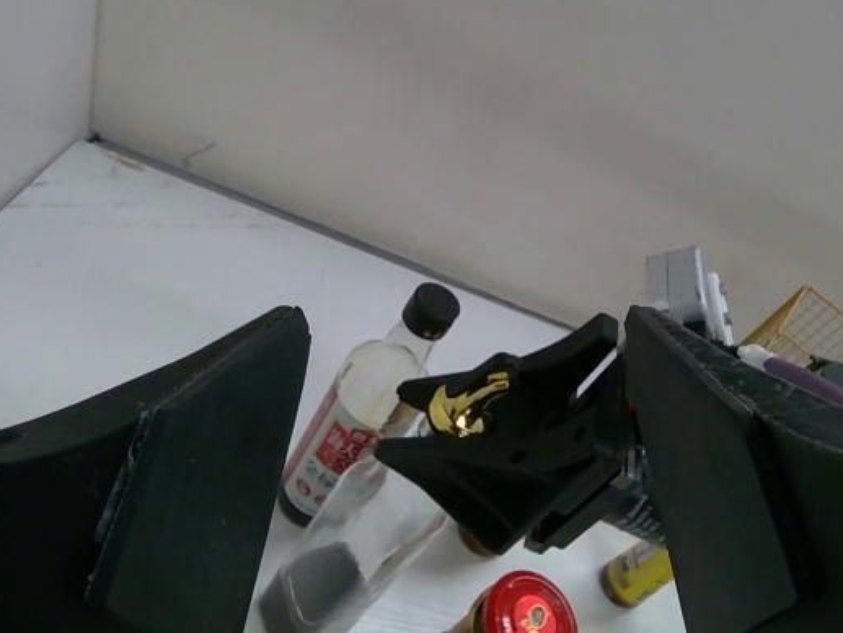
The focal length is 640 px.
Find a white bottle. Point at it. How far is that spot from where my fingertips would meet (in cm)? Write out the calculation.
Where the fingertips would meet: at (465, 320), depth ≈ 14.9 cm
White bottle: at (361, 400), depth ≈ 41.9 cm
Ahead = object depth − fingertip depth = 41.9 − 14.9 = 27.0 cm
Right of the fingertips ≈ -7.9 cm
Down from the fingertips ≈ 8.2 cm
Straight-line distance = √(ahead² + right² + down²) = √(27.0² + (-7.9)² + 8.2²) = 29.3 cm
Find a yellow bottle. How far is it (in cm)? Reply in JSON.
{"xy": [633, 576], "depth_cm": 56.6}
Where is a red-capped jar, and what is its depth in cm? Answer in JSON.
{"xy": [524, 601], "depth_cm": 39.5}
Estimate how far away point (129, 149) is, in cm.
69.6
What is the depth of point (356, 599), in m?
0.396
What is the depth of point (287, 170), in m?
0.722
